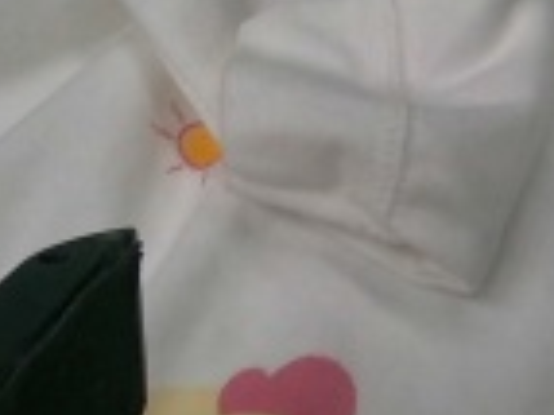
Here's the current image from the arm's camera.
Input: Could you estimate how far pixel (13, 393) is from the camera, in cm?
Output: 6.9cm
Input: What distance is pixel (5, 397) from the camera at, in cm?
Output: 6.8cm
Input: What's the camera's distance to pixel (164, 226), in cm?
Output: 19.5cm
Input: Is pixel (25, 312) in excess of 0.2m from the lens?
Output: nope
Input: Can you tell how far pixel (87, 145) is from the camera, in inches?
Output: 8.1in
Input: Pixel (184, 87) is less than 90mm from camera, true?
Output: nope
